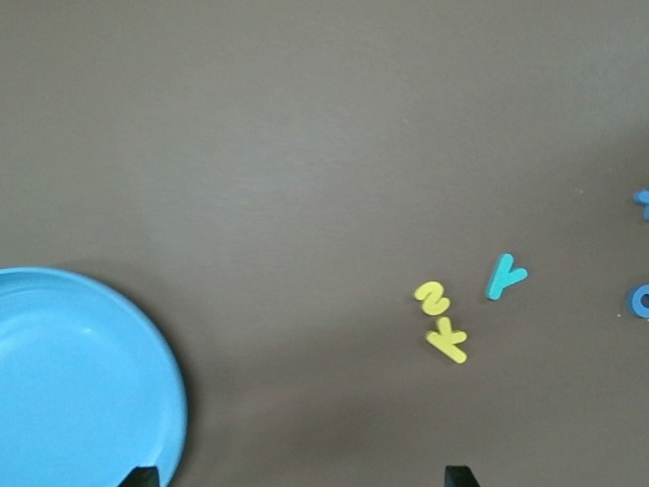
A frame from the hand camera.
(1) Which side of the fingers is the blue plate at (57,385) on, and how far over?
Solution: Just about 18.4 cm left.
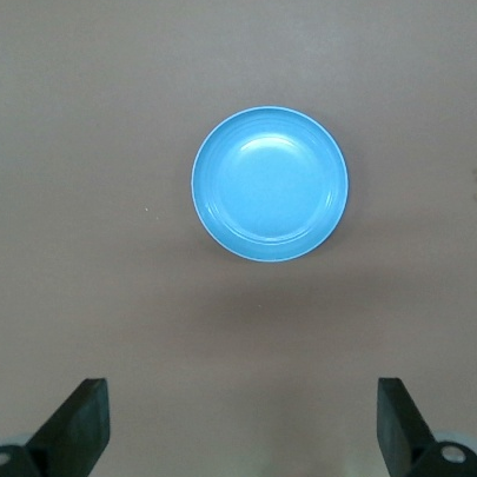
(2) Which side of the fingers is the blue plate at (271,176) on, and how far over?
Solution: Just about 0.7 cm right.
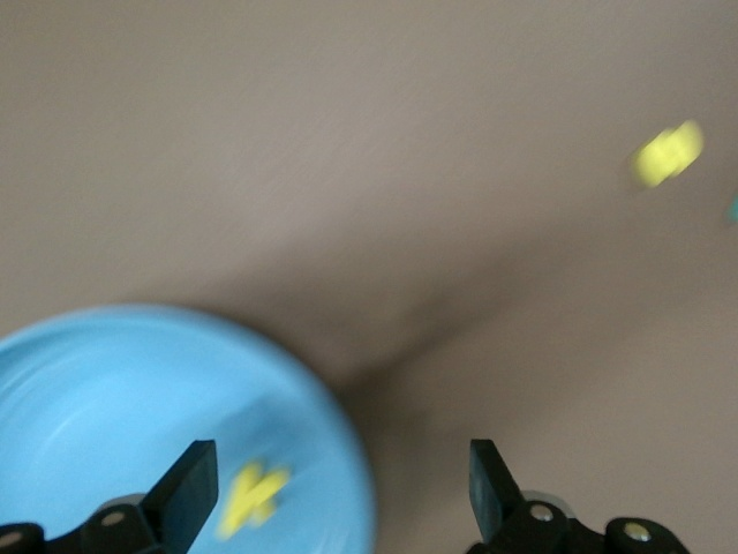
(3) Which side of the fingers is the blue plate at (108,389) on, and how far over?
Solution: Just about 10.9 cm left.
